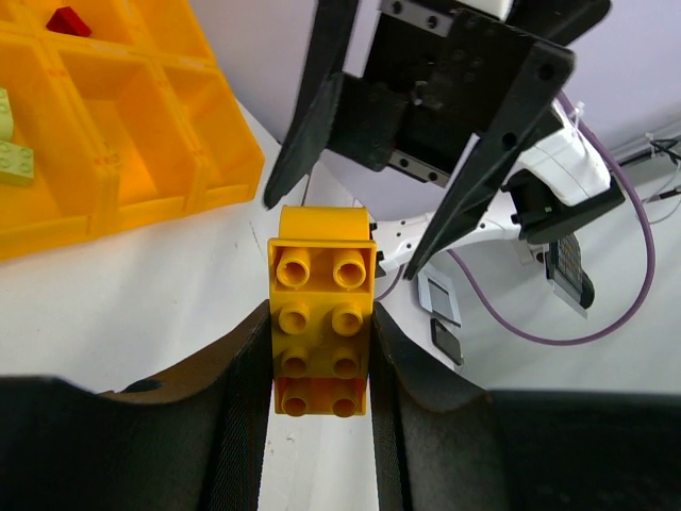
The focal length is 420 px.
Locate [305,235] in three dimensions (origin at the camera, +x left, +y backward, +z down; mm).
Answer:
(10, -130, -7)

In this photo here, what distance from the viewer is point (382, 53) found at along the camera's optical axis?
0.766 feet

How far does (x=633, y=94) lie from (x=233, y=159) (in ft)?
2.203

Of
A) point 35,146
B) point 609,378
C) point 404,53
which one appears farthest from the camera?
point 609,378

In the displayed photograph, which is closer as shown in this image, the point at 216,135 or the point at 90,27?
the point at 90,27

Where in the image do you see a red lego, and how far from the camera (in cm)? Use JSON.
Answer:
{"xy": [69, 18], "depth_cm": 45.5}

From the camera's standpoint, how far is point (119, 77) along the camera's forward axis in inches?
18.34

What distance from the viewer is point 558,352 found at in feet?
4.687

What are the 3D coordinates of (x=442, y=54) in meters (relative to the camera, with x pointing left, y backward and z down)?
(-0.052, -0.208, -0.102)

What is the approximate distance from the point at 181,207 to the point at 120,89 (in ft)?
0.511

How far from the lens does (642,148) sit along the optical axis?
0.732 metres

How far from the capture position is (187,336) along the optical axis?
0.477 metres

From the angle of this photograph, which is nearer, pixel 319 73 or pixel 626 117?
pixel 319 73

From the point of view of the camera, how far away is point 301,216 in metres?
0.140

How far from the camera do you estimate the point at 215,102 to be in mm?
580

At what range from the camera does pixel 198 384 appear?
76mm

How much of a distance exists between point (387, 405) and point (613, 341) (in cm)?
154.6

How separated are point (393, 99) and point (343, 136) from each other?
0.128ft
